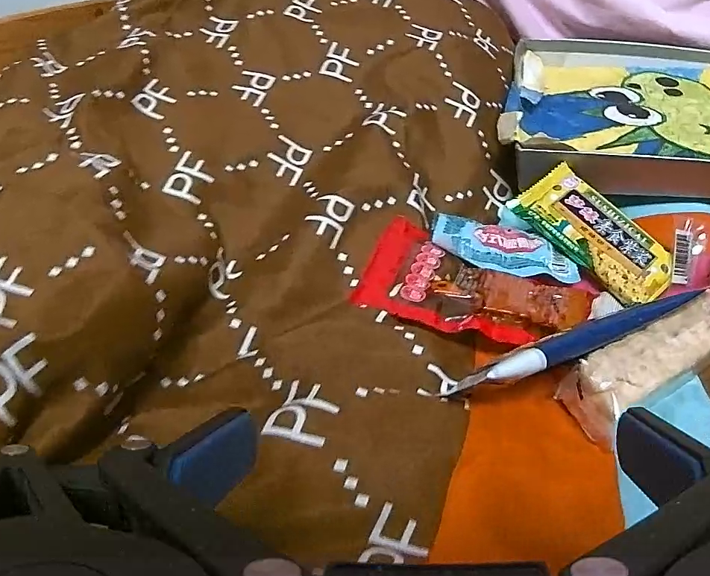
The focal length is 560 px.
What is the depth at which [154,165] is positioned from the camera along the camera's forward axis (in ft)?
1.087

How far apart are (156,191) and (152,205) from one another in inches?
0.67

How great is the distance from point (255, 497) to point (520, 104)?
14.14 inches

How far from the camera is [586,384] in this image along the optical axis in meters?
0.238

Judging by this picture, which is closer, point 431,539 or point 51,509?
point 51,509

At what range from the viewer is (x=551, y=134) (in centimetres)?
43.2

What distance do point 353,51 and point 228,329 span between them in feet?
0.826

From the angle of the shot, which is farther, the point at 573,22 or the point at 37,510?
the point at 573,22

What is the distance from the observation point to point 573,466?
0.221 metres

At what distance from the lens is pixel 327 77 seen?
40.6 centimetres

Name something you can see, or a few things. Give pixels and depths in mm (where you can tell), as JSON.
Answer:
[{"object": "yellow-green bar", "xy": [595, 231], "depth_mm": 323}, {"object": "brown quilt", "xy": [148, 227], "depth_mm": 288}, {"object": "blue pen", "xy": [580, 339], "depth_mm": 245}, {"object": "red packet", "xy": [468, 290], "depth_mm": 302}, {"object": "clear-wrapped rice bar", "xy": [647, 354]}]

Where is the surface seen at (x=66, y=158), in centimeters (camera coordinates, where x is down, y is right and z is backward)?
(-6.7, -15.6, -26.4)

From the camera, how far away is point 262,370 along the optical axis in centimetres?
25.1

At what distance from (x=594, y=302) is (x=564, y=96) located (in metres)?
0.271

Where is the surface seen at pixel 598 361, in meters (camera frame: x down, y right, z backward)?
(0.035, 0.114, -0.244)

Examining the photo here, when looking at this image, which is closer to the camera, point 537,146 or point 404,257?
point 404,257

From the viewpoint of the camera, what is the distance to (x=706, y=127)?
41.2cm

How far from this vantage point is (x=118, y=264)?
0.237 metres
